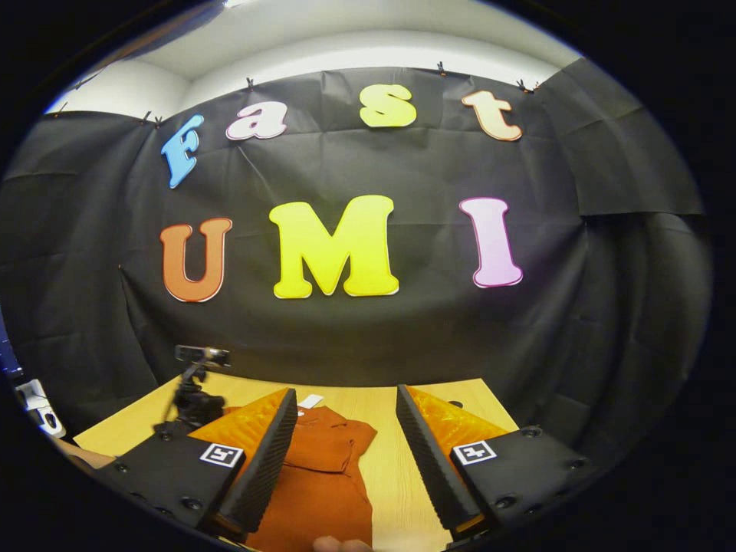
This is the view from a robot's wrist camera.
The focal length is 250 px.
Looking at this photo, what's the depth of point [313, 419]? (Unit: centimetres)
51.5 cm.
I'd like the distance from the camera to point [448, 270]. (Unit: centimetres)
66.6 cm.
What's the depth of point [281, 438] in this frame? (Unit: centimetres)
9.2 cm.
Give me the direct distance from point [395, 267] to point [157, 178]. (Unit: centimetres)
101.7 cm.
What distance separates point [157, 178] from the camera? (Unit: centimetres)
64.0 cm.
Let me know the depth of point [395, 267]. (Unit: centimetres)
66.9 cm.
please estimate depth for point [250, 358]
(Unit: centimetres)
70.1 cm.
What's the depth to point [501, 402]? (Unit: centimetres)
70.5 cm.
